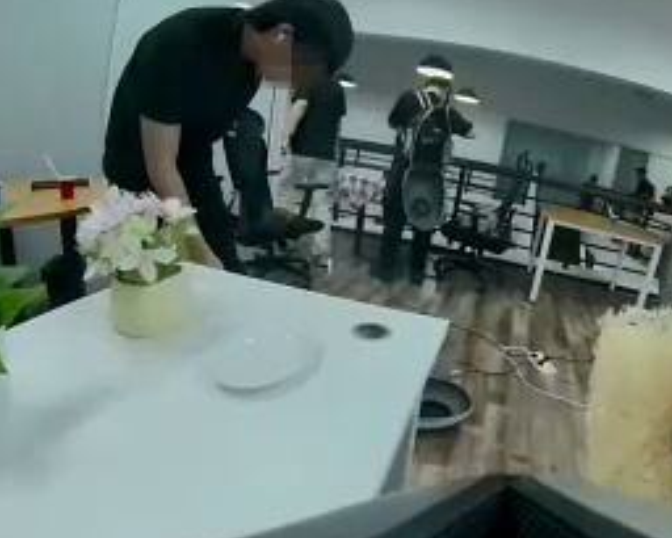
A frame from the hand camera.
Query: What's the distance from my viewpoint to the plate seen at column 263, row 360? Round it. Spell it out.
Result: Fifty-four centimetres
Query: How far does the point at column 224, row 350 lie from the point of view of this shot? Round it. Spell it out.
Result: Fifty-six centimetres
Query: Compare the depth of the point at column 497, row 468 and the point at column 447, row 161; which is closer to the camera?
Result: The point at column 497, row 468
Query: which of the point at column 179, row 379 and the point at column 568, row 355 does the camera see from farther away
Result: The point at column 568, row 355
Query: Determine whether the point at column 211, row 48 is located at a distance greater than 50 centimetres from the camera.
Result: Yes
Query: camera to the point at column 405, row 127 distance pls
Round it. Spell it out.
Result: Two hundred sixty-four centimetres
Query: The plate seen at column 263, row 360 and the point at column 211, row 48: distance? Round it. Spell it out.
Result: Seventy-seven centimetres
